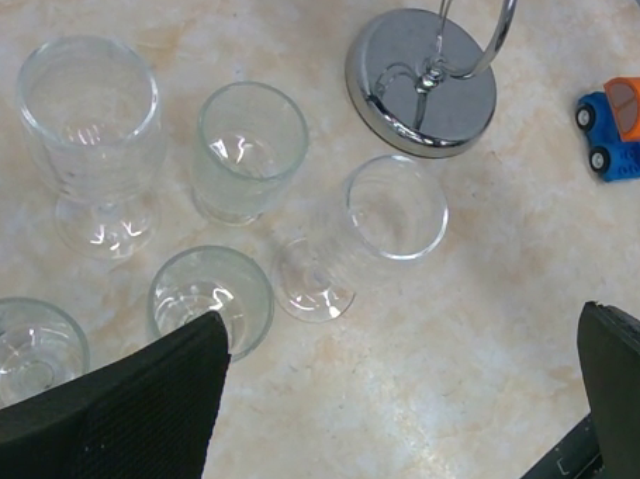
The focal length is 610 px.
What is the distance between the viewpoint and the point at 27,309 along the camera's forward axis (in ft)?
1.31

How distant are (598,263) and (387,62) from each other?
27.8 centimetres

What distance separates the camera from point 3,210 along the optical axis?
44.4cm

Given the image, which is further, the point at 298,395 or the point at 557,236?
the point at 557,236

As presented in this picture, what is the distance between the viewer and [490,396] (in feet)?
1.62

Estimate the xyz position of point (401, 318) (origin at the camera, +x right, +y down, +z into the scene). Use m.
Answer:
(0.068, 0.064, 0.493)

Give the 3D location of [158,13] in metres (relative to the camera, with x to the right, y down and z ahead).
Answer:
(-0.129, -0.184, 0.516)

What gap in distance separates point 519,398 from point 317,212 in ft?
0.76

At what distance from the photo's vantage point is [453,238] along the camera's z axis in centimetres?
52.8

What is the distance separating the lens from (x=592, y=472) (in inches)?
19.54

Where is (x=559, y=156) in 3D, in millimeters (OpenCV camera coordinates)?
(241, -84, 586)

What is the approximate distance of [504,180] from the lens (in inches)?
22.03

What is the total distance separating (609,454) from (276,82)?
1.491 ft

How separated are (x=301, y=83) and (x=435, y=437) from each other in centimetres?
31.6

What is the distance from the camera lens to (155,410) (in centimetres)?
11.0

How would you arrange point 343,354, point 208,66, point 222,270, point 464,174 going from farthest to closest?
point 464,174 → point 208,66 → point 343,354 → point 222,270

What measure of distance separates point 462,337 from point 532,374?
0.242 feet

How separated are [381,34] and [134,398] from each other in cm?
49.6

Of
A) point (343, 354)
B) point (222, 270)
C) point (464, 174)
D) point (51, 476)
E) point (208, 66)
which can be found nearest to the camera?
point (51, 476)

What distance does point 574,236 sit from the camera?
1.844 feet

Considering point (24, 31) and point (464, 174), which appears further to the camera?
point (464, 174)

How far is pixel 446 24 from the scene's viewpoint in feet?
1.85

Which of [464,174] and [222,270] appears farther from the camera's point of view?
[464,174]
